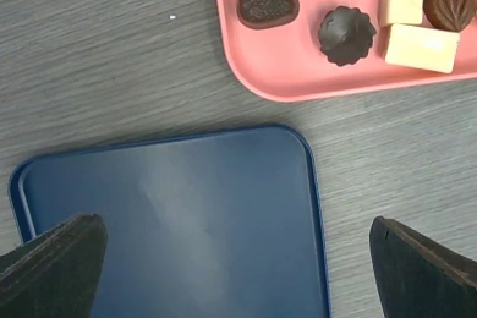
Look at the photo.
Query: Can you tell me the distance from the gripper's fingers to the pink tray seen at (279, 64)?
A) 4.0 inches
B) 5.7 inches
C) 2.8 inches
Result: B) 5.7 inches
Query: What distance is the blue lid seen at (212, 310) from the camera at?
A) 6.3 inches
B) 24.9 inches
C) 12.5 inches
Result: C) 12.5 inches
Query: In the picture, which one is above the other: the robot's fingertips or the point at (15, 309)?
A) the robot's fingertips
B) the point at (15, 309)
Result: A) the robot's fingertips
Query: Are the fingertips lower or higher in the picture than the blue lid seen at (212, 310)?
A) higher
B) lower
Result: A) higher
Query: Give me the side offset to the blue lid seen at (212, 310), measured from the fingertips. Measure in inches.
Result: left by 0.8 inches
